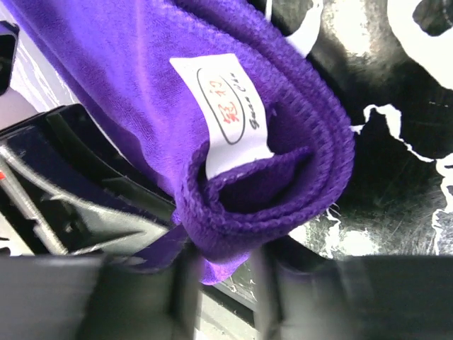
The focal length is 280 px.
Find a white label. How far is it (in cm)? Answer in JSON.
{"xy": [225, 93], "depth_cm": 8.9}
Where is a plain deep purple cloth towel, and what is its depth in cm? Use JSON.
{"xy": [110, 49], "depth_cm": 14.1}
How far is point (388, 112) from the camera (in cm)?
8.1
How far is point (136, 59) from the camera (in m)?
0.128
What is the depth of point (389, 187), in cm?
9.3
